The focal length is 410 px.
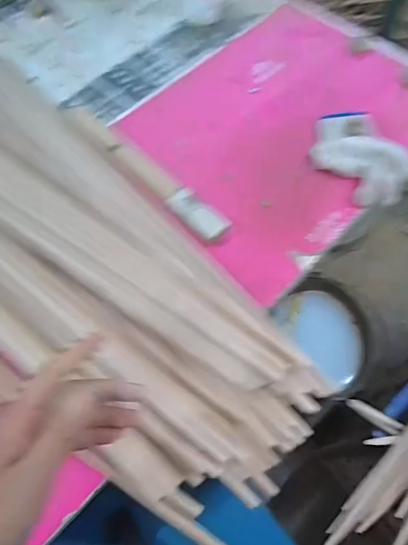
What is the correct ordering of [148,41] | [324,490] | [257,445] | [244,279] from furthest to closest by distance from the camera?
[324,490] → [148,41] → [244,279] → [257,445]

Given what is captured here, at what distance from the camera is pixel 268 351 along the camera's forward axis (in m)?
0.404

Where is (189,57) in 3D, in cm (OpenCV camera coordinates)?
(-2.4, -34.5, 66.0)

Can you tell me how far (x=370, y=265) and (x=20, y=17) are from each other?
1057 mm

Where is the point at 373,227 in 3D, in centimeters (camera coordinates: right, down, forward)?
(50.1, -13.3, 121.5)

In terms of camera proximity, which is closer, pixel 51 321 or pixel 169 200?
pixel 51 321

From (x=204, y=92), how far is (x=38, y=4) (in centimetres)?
35.5

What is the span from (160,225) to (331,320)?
25.21 inches

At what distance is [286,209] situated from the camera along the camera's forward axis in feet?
1.708

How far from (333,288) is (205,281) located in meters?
0.644

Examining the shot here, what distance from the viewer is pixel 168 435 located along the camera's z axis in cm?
38.2

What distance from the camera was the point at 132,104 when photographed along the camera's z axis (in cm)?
61.6

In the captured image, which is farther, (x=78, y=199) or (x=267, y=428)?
(x=78, y=199)

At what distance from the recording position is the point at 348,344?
98.6cm

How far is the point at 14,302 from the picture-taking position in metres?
0.442

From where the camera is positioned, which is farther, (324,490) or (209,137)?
(324,490)

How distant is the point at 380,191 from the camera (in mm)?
547

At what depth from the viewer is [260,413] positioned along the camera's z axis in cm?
40.7

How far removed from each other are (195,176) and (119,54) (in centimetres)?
28.7

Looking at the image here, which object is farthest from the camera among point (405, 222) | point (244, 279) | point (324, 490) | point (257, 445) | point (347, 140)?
point (405, 222)

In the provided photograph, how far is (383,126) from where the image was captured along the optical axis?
24.42 inches

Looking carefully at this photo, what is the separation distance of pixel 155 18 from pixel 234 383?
60.7 cm

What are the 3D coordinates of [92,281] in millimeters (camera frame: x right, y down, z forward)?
(-125, 10, 462)
